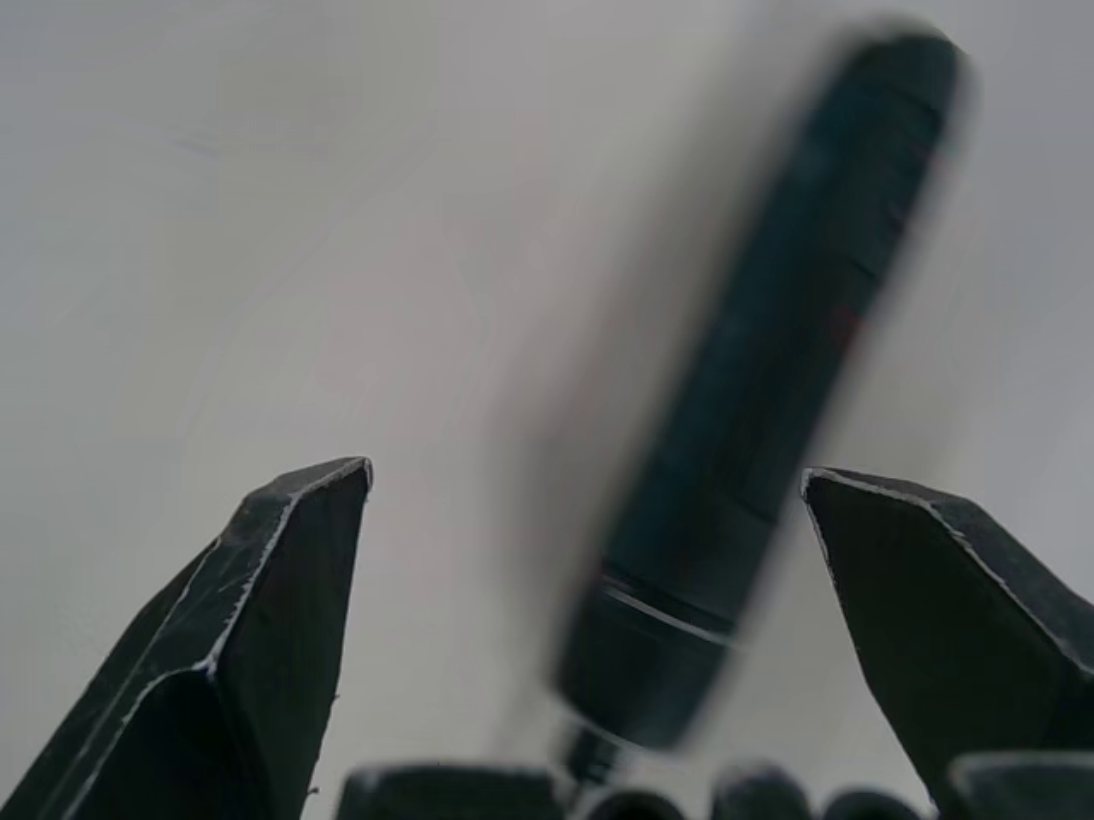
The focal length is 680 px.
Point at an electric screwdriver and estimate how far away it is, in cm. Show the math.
Position in the image: (646, 641)
Endpoints: (682, 381), (810, 434)
Apparent size = sqrt((810 - 682)**2 + (434 - 381)**2) = 139 px
True size ~ 2.8 cm
Depth = focal length * true size / apparent size = 680 * 2.8 / 139 = 13.7 cm
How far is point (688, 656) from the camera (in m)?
0.131
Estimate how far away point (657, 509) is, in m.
0.136
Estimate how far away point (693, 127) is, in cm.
16.0
